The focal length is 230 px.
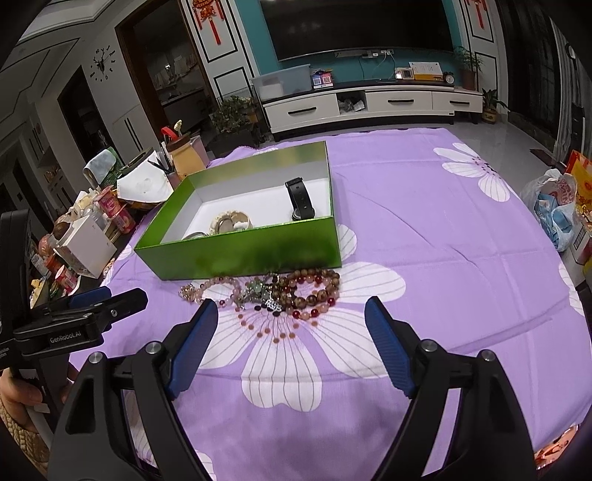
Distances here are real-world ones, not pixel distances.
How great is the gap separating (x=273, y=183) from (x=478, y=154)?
159.1 centimetres

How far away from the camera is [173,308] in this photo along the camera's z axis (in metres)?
0.27

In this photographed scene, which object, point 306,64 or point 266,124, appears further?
point 266,124

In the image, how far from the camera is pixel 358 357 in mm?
177

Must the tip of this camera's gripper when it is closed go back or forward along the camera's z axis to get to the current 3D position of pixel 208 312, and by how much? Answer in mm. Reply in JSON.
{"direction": "back", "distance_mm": 24}

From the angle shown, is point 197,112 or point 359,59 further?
point 197,112

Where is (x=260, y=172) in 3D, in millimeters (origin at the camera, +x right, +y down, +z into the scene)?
(-59, -123, 394)

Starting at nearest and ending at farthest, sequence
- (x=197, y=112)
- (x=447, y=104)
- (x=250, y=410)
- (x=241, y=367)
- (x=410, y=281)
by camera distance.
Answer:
(x=250, y=410), (x=241, y=367), (x=410, y=281), (x=447, y=104), (x=197, y=112)

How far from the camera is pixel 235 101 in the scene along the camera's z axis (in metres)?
1.72

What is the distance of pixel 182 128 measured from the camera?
9.261 ft

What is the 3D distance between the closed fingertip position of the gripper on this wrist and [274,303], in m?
0.12

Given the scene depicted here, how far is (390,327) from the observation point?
87 millimetres

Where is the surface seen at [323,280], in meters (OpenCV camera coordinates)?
(0.033, 0.043, 0.243)

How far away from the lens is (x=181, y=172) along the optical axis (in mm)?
474

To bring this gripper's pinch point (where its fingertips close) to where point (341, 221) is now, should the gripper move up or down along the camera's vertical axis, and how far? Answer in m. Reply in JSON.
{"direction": "up", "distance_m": 0.062}

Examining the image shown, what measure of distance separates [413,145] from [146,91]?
2866 millimetres

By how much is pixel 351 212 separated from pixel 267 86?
1.75 meters

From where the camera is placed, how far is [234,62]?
1581 millimetres

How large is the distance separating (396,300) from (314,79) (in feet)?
6.28

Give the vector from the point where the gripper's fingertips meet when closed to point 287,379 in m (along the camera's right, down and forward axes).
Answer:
(-0.006, 0.088, 0.049)

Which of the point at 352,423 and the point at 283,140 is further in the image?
the point at 283,140

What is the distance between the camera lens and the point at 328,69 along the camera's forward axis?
1.61 m

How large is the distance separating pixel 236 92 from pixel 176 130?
1772 mm

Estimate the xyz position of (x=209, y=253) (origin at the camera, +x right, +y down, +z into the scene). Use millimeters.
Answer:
(-97, 15, 252)

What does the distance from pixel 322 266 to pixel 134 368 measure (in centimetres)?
21.7

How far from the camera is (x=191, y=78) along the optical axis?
9.744 feet

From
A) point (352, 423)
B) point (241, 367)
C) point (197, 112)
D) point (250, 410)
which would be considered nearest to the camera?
point (352, 423)
